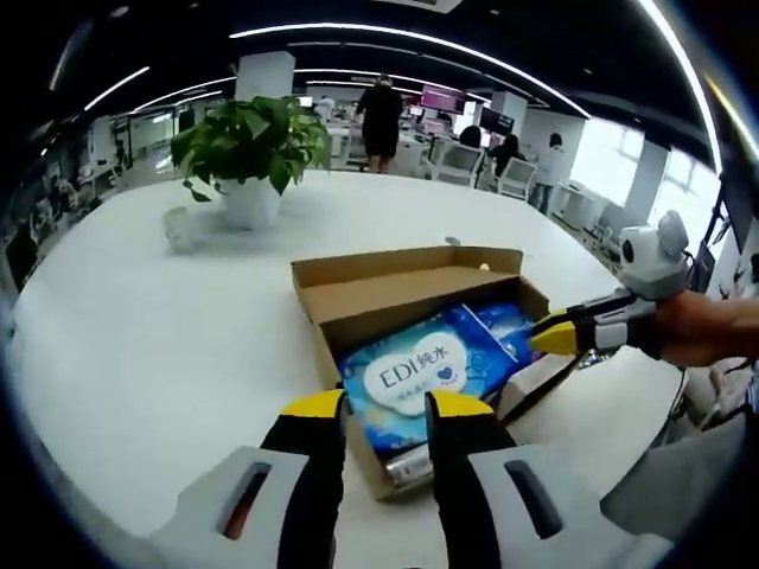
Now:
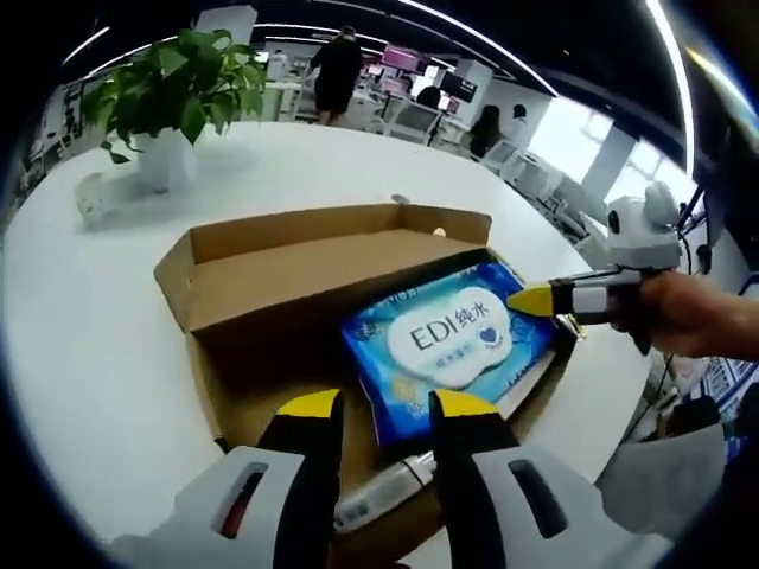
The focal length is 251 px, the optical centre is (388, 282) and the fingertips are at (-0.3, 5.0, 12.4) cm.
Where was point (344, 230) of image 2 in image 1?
[412, 267]
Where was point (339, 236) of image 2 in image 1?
[408, 272]
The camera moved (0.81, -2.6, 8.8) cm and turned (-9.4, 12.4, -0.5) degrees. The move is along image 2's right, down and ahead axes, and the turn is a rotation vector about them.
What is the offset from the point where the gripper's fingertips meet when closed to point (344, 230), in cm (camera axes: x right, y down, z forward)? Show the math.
Match in image 1: (412, 267)
Lens distortion: small
Without the rotation = (412, 267) rotated by (9.4, -12.4, 0.5) degrees = (358, 225)
Parallax in x = 358 - 344 = 14 px
Pixels from centre = 358 - 388 = -30 px
Depth = (focal length * move right - pixels from centre * move ahead) / parallax = (251 * 0.81 - (-30) * 8.8) / 14 = (203.31 - (-264)) / 14 = 467.31 / 14 = 33.4 cm
Right of the camera ≈ -6.1 cm
Down from the camera ≈ -7.0 cm
Offset = (right, down, depth) - fingertips = (-6.1, -7.0, 33.4) - (-0.3, 5.0, 12.4) = (-5.8, -12.0, 21.0) cm
Between the fingers? no
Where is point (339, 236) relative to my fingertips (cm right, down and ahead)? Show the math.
Match in image 1: (408, 272)
Lens distortion: too large to triangulate
Estimated depth ≈ 32.3 cm
Right of the camera ≈ -6.5 cm
Down from the camera ≈ -6.0 cm
Offset = (right, down, depth) - fingertips = (-6.5, -6.0, 32.3) - (-0.3, 5.0, 12.4) = (-6.2, -11.0, 19.9) cm
Between the fingers? no
